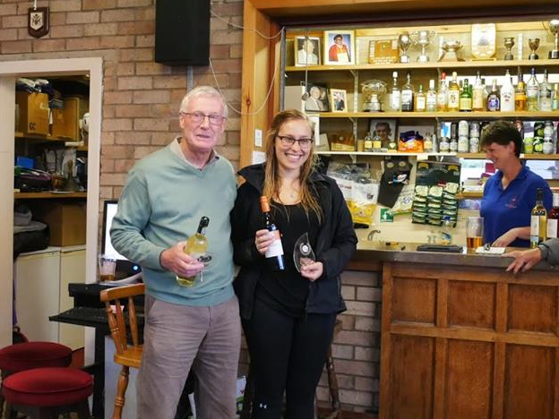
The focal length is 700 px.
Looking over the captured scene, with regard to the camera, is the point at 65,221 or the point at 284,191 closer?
the point at 284,191

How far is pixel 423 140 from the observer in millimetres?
5733

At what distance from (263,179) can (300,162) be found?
16cm

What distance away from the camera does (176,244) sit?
2.37m

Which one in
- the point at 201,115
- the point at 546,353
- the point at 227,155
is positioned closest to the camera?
the point at 201,115

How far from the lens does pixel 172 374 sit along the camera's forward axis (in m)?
2.45

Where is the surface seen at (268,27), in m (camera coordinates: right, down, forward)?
(-0.06, -1.05, 4.01)

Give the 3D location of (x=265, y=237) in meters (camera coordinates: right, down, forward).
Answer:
(-0.05, 0.10, 2.46)

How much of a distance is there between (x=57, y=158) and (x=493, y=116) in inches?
143

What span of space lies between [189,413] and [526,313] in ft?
5.36

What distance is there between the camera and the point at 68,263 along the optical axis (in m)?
5.67

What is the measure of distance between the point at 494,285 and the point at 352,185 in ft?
9.11

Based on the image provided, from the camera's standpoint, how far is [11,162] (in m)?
4.64

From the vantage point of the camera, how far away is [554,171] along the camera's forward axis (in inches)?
215

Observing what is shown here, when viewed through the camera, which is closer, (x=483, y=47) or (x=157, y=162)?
(x=157, y=162)

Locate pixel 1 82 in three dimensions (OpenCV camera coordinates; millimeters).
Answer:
(-1814, -827, 4517)

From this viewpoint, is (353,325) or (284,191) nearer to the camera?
(284,191)

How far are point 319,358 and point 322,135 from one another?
3421mm

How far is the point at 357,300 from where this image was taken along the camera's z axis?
3686mm

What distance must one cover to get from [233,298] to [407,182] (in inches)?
139

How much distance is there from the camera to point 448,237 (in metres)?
5.75

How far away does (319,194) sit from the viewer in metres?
2.74

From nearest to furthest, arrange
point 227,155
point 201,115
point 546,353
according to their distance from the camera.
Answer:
point 201,115, point 546,353, point 227,155
